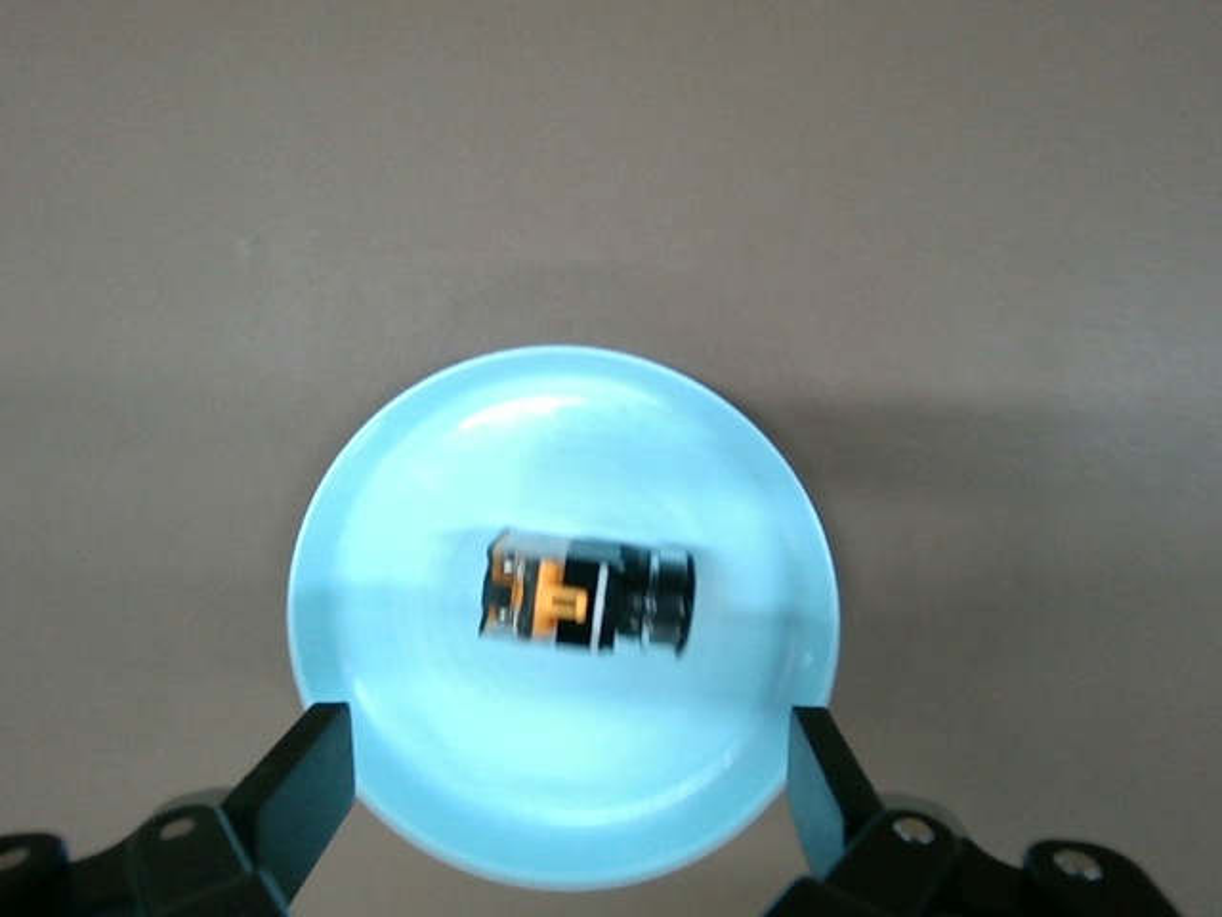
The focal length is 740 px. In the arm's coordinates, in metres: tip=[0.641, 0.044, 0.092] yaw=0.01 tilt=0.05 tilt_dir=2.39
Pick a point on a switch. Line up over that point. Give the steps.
Switch: pixel (589, 591)
Going straight down, the gripper lands at: (592, 657)
Offset right in the picture ~ 0.000 m
Offset up in the picture ~ 0.021 m
Picture right, in the arm's axes = (cos(yaw), sin(yaw)) = (cos(0.01), sin(0.01)) = (1.000, 0.010)
Picture up, in the arm's axes = (-sin(yaw), cos(yaw)) = (-0.010, 1.000)
Move = offset right * picture right + offset up * picture up = 0.000 * (1.000, 0.010) + 0.021 * (-0.010, 1.000) = (0.000, 0.021) m
New position = tip + move = (0.641, 0.044) + (0.000, 0.021) = (0.641, 0.065) m
Length of the move = sqrt(0.000**2 + 0.021**2) = 0.021 m
Lined up before moving (within 0.02 m)? 0.021 >= 0.02, so no
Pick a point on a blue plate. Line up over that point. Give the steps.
Blue plate: pixel (384, 572)
Going straight down, the gripper lands at: (592, 657)
Offset right in the picture ~ -0.075 m
Offset up in the picture ~ 0.022 m
Picture right, in the arm's axes = (cos(yaw), sin(yaw)) = (cos(0.01), sin(0.01)) = (1.000, 0.010)
Picture up, in the arm's axes = (-sin(yaw), cos(yaw)) = (-0.010, 1.000)
Move = offset right * picture right + offset up * picture up = -0.075 * (1.000, 0.010) + 0.022 * (-0.010, 1.000) = (-0.075, 0.021) m
New position = tip + move = (0.641, 0.044) + (-0.075, 0.021) = (0.566, 0.065) m
Length of the move = sqrt((-0.075)**2 + 0.021**2) = 0.078 m
Lined up before moving (within 0.02 m)? 0.078 >= 0.02, so no
